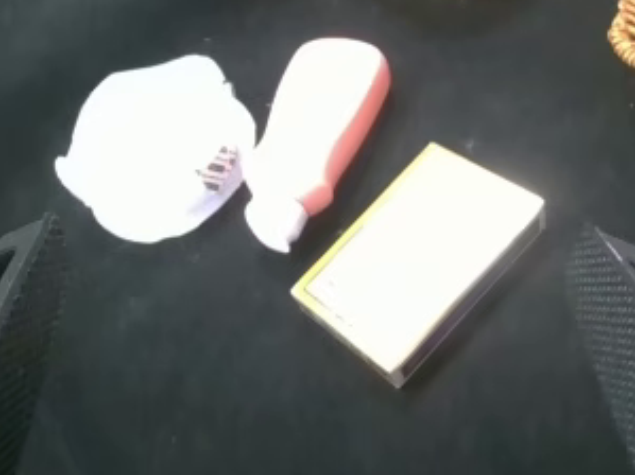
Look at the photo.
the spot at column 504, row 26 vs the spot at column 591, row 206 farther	the spot at column 504, row 26
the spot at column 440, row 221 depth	299 mm
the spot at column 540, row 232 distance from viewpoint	298 mm
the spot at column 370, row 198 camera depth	337 mm
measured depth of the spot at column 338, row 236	332 mm
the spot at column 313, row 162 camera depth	330 mm
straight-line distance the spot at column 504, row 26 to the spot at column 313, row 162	127 mm
